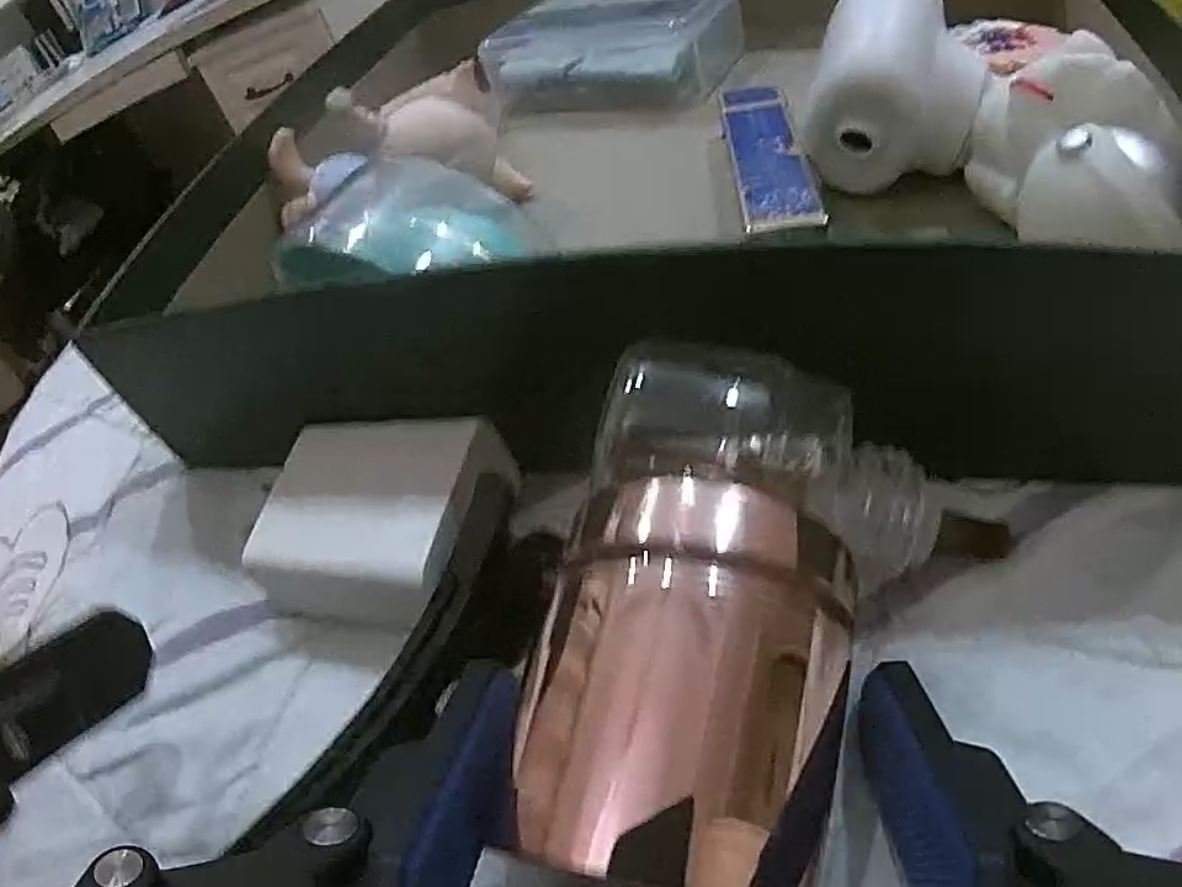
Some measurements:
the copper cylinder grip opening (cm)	4.1
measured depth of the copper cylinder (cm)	8.9
